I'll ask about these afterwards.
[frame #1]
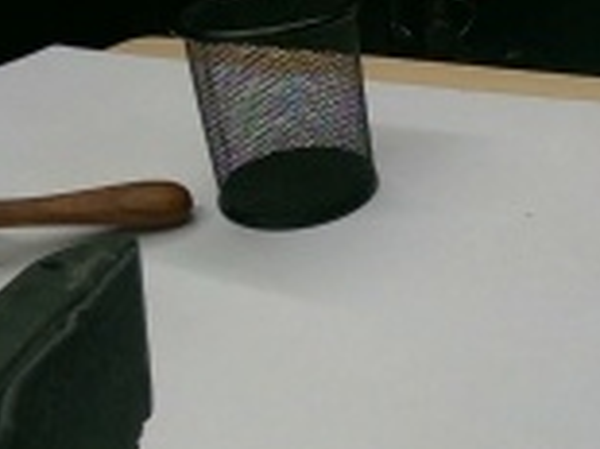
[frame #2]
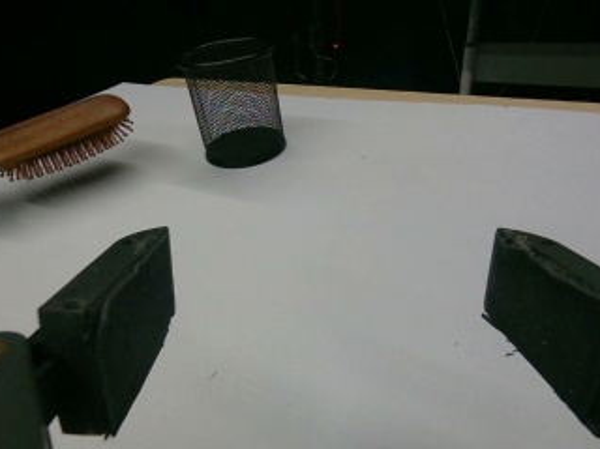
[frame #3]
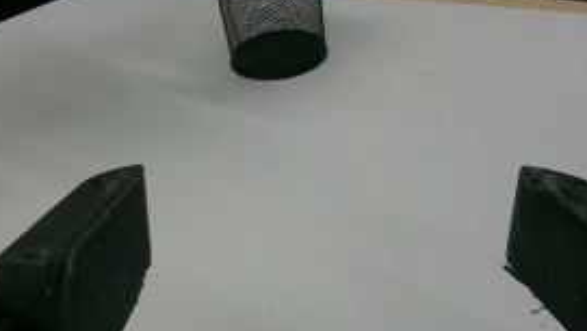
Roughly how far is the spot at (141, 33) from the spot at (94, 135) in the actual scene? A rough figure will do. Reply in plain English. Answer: The Euclidean distance from the spot at (141, 33) to the spot at (94, 135) measures 7 inches.
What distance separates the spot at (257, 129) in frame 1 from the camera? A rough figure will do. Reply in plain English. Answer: The spot at (257, 129) in frame 1 sits 15 inches from the camera.
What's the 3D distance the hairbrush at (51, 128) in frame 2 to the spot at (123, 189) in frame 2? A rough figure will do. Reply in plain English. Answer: The distance from the hairbrush at (51, 128) in frame 2 to the spot at (123, 189) in frame 2 is 3 inches.
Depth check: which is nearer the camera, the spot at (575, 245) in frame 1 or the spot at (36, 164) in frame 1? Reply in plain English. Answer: Of the spot at (575, 245) in frame 1 and the spot at (36, 164) in frame 1, the camera is closer to the spot at (575, 245) in frame 1.
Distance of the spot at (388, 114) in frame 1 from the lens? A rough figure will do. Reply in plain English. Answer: The estimated depth of the spot at (388, 114) in frame 1 from the camera is 20 inches.
